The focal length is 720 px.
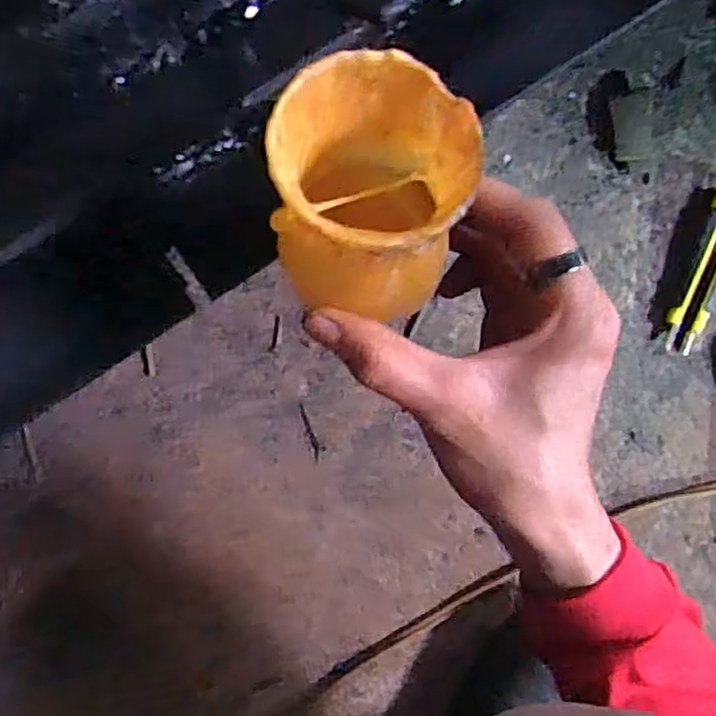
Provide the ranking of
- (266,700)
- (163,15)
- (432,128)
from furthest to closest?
(266,700)
(163,15)
(432,128)

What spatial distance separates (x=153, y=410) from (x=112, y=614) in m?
0.152

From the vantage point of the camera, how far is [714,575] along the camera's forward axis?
0.545 meters

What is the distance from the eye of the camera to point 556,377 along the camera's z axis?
0.238 meters

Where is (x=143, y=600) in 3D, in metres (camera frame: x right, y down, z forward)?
(-0.157, 0.178, 0.526)

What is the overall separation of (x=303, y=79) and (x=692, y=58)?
0.486m

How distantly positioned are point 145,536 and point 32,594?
91mm

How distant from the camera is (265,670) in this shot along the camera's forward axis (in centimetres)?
52.4

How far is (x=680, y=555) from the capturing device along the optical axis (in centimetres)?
54.8

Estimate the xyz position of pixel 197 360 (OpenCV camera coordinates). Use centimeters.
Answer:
(-11.7, 0.3, 54.2)

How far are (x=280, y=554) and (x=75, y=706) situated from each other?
181 millimetres

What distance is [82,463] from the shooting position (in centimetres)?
53.5

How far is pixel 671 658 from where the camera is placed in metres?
0.271

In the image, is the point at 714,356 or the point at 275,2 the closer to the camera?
the point at 275,2

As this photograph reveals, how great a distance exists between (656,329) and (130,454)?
1.360 feet

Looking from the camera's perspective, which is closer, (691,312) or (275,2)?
(275,2)

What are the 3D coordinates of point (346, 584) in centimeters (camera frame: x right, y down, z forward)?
(-0.9, 17.4, 54.0)

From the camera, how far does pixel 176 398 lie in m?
0.541

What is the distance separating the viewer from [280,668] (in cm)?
52.5

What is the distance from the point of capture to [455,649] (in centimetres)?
51.5

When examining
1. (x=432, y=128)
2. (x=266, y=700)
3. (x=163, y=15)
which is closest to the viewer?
(x=432, y=128)

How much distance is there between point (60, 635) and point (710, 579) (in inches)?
19.68

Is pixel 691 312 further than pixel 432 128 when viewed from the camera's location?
Yes
